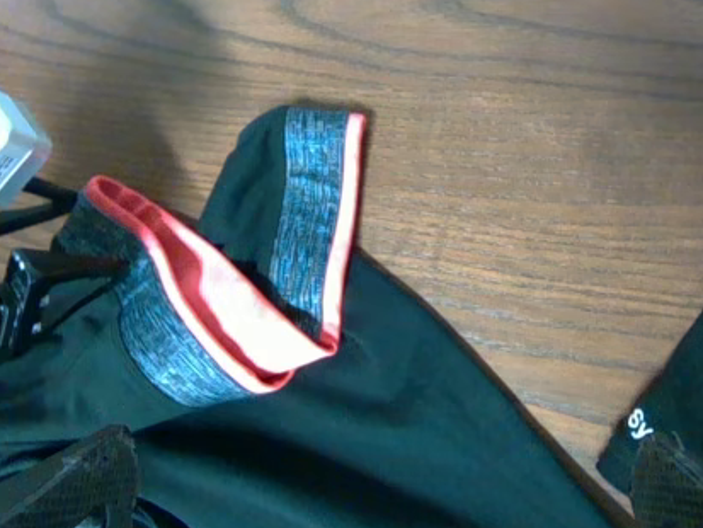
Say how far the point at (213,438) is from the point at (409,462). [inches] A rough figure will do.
about 5 inches

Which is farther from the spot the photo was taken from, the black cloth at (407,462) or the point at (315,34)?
the point at (315,34)

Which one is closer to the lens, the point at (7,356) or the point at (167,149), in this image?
the point at (7,356)

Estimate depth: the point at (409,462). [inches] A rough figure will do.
about 12 inches

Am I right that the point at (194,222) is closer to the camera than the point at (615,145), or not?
no

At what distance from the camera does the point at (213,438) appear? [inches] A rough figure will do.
about 13 inches

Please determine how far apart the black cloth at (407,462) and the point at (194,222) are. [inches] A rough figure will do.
about 8 inches

